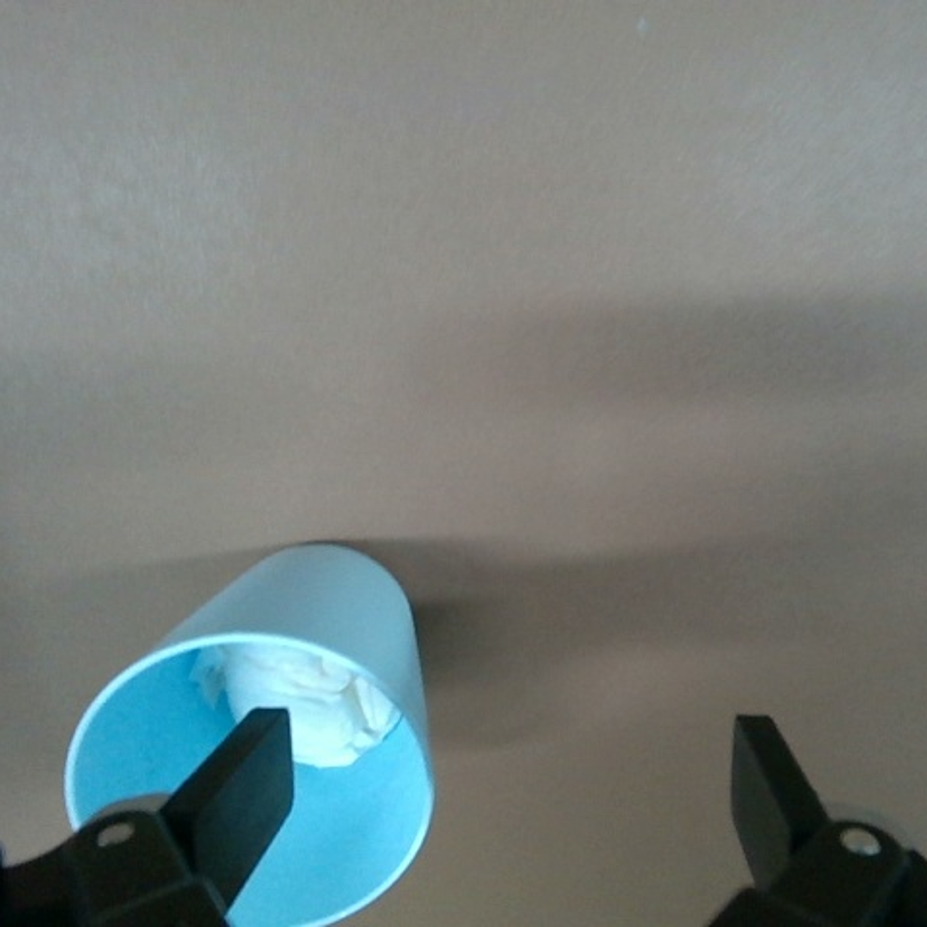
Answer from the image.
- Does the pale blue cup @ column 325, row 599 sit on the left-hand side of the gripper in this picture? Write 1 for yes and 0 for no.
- 1
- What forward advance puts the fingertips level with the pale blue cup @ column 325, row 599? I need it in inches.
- Estimated 0.9 in.
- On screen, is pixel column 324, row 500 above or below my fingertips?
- In the image, pixel column 324, row 500 is above the fingertips.
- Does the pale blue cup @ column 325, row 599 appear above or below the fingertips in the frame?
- The pale blue cup @ column 325, row 599 appears above the fingertips in the frame.
